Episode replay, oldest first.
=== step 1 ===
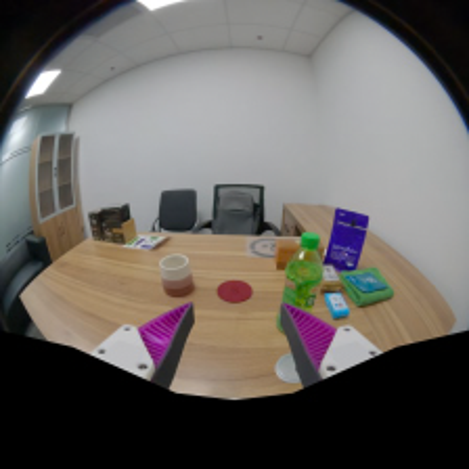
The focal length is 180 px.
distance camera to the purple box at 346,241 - 489mm
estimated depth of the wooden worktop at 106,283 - 428mm
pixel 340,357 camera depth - 60mm
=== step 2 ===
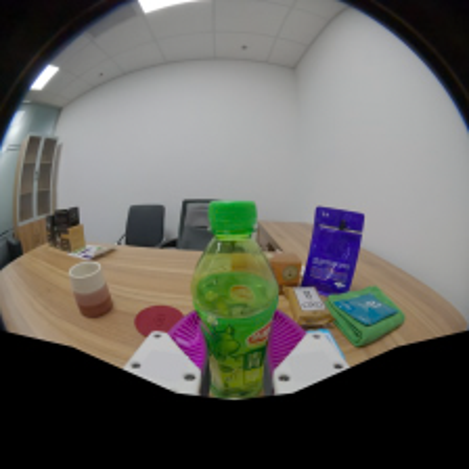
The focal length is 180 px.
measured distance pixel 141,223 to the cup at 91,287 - 1340mm
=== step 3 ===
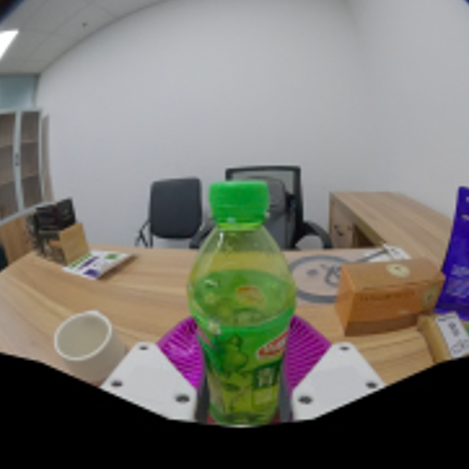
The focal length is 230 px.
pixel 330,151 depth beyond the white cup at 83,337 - 1175mm
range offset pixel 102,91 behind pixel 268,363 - 1319mm
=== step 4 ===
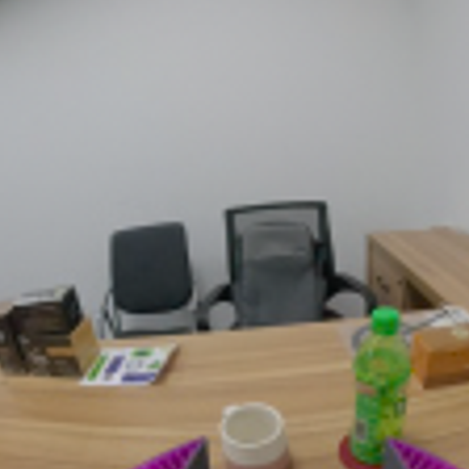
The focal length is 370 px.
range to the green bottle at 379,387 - 336mm
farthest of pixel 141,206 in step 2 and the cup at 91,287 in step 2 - pixel 141,206 in step 2
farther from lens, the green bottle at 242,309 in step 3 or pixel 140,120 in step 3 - pixel 140,120 in step 3
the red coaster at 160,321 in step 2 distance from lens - 258mm
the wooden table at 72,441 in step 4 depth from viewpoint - 462mm
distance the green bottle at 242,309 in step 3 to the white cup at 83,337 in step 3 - 219mm
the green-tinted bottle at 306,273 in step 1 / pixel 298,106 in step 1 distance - 1886mm
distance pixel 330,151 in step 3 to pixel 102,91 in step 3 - 1948mm
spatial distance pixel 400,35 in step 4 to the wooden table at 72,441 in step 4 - 2070mm
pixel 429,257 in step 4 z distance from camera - 1103mm
